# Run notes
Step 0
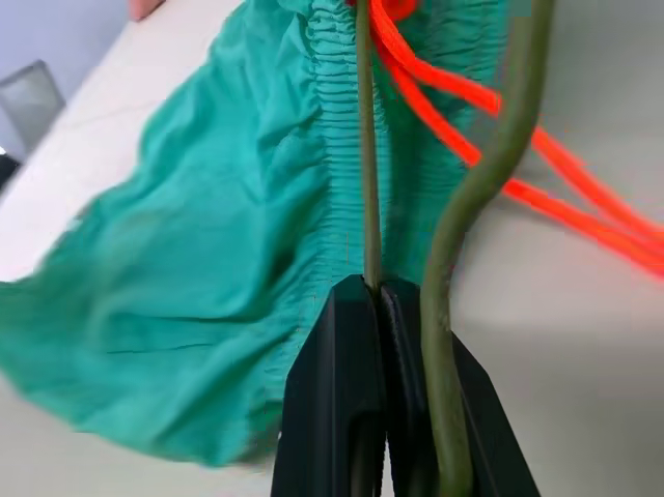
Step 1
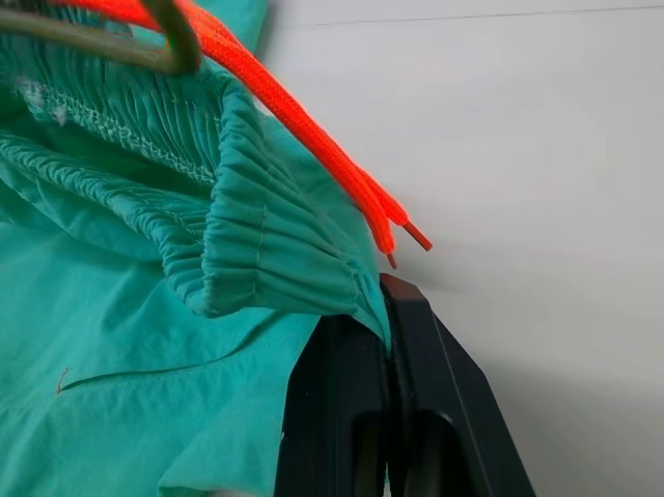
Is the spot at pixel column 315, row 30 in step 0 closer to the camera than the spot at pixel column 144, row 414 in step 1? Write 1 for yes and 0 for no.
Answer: 1
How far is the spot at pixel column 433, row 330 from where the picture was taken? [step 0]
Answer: 6.2 cm
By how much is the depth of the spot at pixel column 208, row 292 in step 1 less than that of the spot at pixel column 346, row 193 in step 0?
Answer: 5.6 cm
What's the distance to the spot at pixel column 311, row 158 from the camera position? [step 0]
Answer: 12.4 cm
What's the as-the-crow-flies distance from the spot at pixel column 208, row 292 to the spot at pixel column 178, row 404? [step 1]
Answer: 9.0 cm
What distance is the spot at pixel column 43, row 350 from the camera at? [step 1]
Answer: 17.0 cm
